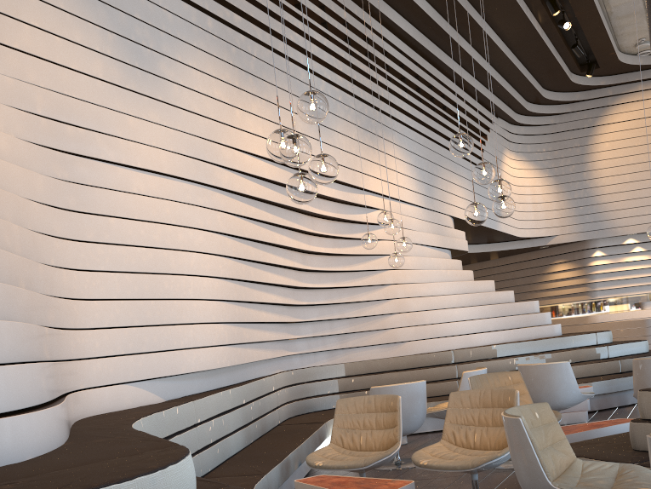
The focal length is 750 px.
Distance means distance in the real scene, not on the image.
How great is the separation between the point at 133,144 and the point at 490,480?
360 centimetres

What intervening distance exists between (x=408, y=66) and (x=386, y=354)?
4228 millimetres

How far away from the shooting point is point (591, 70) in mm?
15225

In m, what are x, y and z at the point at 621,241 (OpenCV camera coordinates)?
(6.31, -0.04, 16.22)

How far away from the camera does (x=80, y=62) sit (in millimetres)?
4951

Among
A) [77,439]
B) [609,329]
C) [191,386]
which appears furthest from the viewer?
[609,329]

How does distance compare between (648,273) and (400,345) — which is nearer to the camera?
(400,345)

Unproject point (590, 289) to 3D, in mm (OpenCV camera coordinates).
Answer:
(5853, 996, 16678)

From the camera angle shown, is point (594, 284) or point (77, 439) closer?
point (77, 439)

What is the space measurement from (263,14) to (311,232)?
6.91 feet

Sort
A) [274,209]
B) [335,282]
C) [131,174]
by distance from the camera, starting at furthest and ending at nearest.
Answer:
1. [335,282]
2. [274,209]
3. [131,174]

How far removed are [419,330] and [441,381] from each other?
0.70 m

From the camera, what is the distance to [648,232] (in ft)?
23.4

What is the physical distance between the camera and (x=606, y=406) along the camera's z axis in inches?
351

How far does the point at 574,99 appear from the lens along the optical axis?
16.3m

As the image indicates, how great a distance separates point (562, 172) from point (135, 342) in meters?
13.3

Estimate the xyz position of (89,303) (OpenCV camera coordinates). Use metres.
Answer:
(-1.45, 0.36, 4.60)

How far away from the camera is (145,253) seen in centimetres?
516

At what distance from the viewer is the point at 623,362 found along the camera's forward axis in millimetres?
9514

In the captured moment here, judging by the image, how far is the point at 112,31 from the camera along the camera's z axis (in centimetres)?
531

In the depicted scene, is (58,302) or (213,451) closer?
(58,302)

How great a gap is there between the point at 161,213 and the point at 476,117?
9650 millimetres

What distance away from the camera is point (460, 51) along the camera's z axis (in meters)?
12.2
